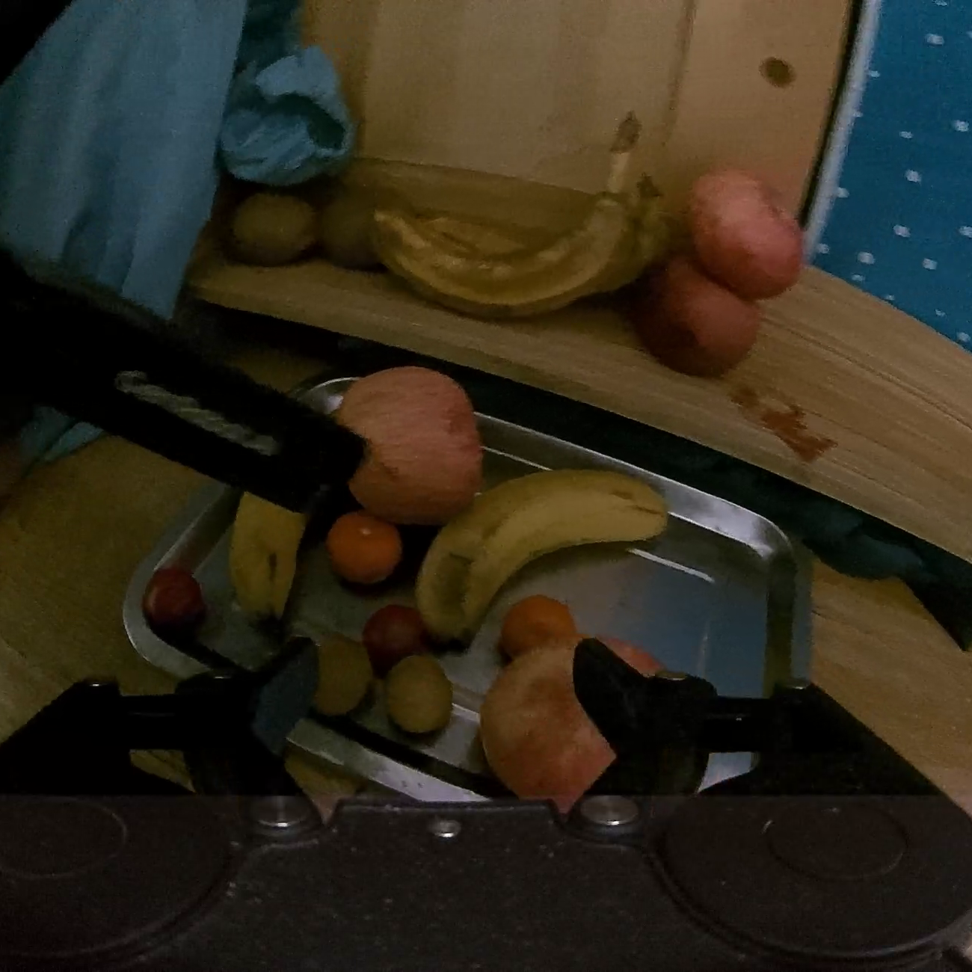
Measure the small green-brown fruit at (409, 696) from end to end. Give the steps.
Real size ~ 2.6 cm
Edge pixels: (383, 696), (452, 696)
Apparent size = 452 - 383 = 69 px
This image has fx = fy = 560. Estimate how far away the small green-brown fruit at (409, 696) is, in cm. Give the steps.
Distance from the camera = focal length * real size / apparent size = 560 * 2.6 / 69 = 21.1 cm
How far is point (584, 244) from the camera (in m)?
0.252
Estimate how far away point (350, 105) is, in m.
0.308
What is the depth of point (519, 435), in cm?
29.8
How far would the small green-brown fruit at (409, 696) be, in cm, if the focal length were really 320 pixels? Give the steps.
Distance from the camera = focal length * real size / apparent size = 320 * 2.6 / 69 = 12.1 cm
